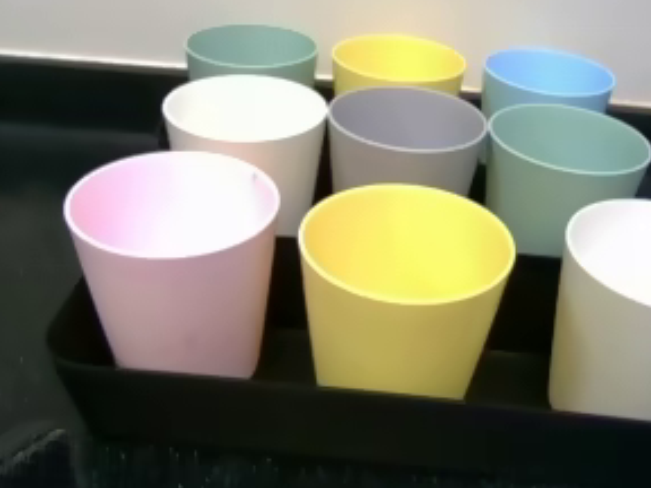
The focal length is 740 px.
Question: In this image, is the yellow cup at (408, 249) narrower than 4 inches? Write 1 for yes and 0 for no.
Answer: 1

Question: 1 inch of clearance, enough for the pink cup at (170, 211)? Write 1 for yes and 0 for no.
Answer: 0

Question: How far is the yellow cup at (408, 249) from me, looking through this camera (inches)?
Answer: Looks like 12 inches.

